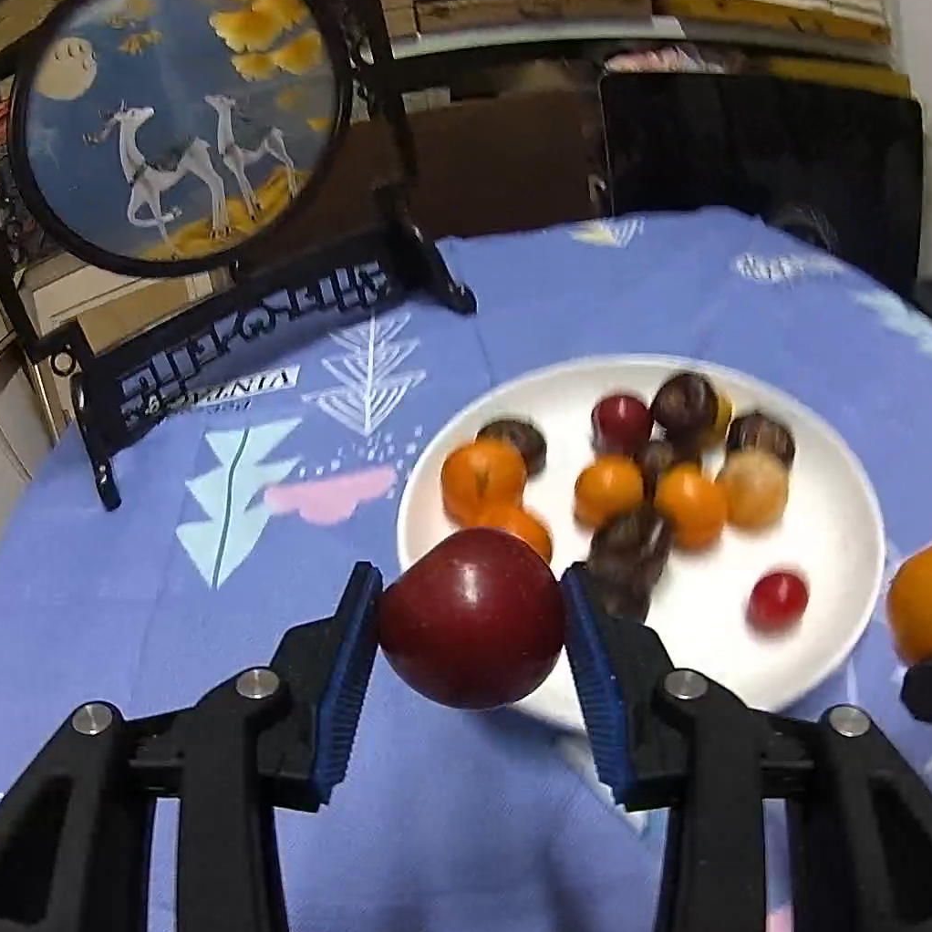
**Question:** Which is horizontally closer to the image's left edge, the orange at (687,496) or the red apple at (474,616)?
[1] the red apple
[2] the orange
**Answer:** [1] the red apple

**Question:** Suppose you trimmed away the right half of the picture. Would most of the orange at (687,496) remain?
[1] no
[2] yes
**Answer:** [1] no

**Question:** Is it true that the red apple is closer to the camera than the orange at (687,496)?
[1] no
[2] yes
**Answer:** [2] yes

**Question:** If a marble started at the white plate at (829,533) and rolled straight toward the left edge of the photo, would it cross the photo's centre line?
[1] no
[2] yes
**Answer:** [2] yes

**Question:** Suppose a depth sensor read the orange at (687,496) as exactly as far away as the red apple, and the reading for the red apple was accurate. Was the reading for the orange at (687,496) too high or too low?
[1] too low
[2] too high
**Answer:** [1] too low

